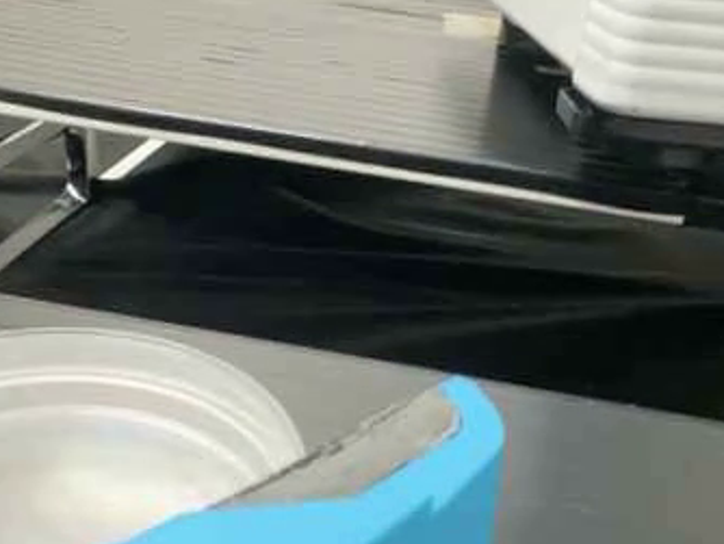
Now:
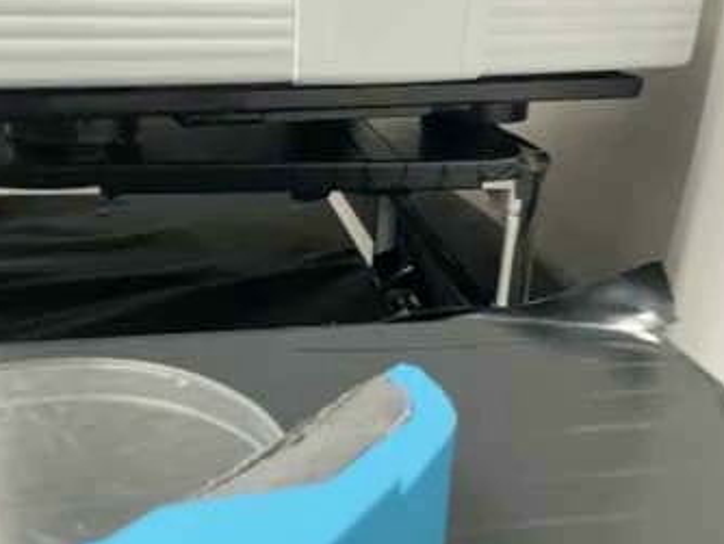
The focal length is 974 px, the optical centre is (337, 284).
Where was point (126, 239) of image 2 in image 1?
[583, 232]
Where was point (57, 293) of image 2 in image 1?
[521, 279]
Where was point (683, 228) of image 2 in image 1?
out of view
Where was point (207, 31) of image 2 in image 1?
out of view
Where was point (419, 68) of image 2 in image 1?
out of view
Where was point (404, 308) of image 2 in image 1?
out of view
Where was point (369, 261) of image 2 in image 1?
out of view
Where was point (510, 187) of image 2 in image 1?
out of view
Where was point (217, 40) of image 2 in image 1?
out of view
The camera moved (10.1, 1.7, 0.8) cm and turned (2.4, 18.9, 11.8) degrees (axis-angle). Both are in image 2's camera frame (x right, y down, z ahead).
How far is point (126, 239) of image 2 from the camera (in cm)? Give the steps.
In image 1: (583, 232)
Lens distortion: small
Without the rotation = (583, 232) rotated by (-2.4, -18.9, -11.8) degrees = (247, 259)
Disparity in x = 247 - 126 = 121 px
Pixels from centre = 247 - 337 = -90 px
Depth = (focal length * move right - pixels from centre * move ahead) / disparity = (974 * 10.1 - (-90) * 0.8) / 121 = (9837.4 - (-72)) / 121 = 9909.4 / 121 = 81.9 cm
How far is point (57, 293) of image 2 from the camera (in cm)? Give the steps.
In image 1: (521, 279)
Lens distortion: small
Without the rotation = (521, 279) rotated by (-2.4, -18.9, -11.8) degrees = (198, 316)
Disparity in x = 198 - 57 = 141 px
Pixels from centre = 198 - 337 = -139 px
Depth = (focal length * move right - pixels from centre * move ahead) / disparity = (974 * 10.1 - (-139) * 0.8) / 141 = (9837.4 - (-111.2)) / 141 = 9948.6 / 141 = 70.6 cm
